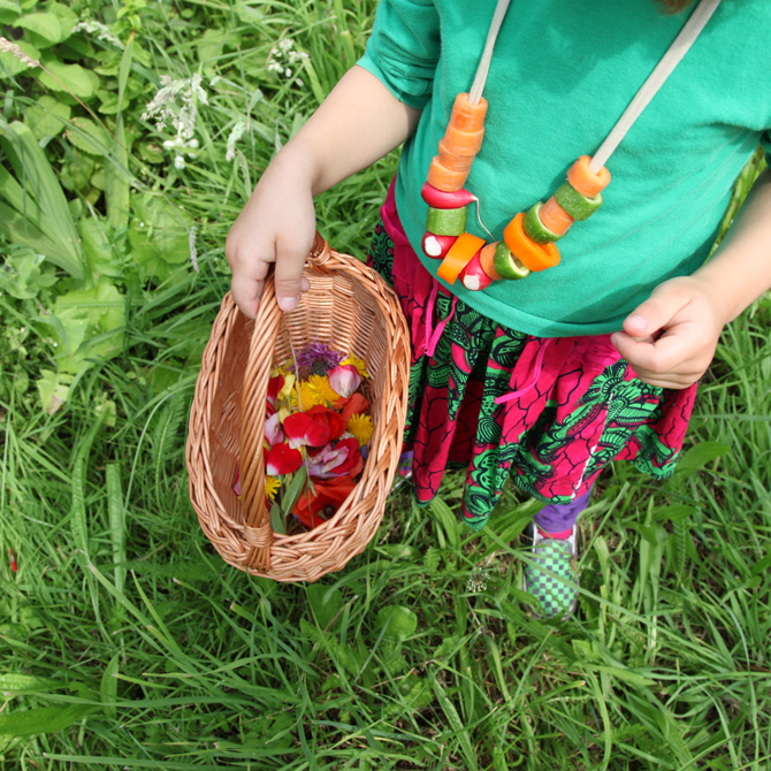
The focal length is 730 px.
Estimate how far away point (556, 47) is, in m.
0.447
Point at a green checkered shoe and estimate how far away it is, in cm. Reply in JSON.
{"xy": [551, 572], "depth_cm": 78.2}
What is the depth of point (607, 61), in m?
0.440
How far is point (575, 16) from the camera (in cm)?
43.7
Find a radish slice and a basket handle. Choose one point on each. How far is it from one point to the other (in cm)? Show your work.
Radish slice: pixel (445, 197), depth ~ 50.2 cm
Basket handle: pixel (256, 414), depth ~ 53.7 cm
Gap across the image ~ 20.4 cm
Depth gap = 53.7 - 50.2 = 3.5 cm
Distance = sqrt(gap across the image**2 + depth gap**2) = sqrt(20.4**2 + 3.5**2) = 20.7 cm
